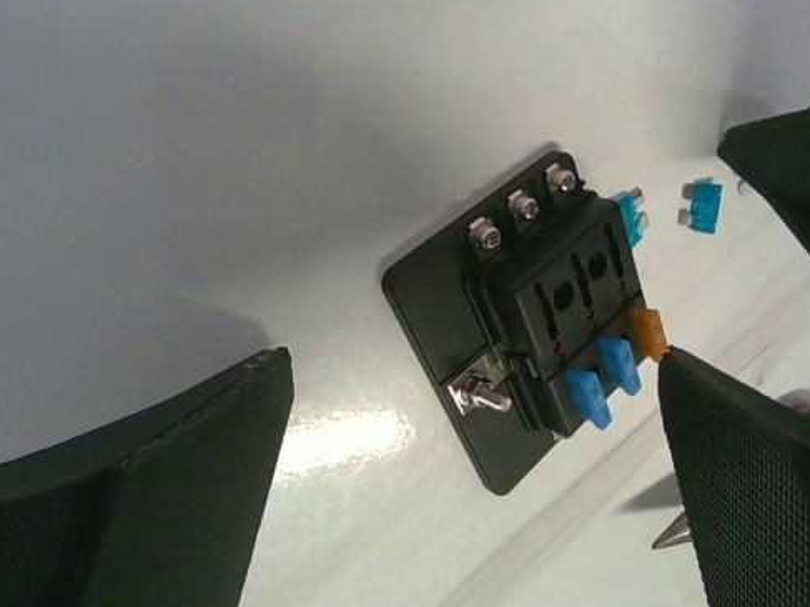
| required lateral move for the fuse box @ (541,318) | right |
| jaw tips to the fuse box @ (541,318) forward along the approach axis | 2.0 cm |
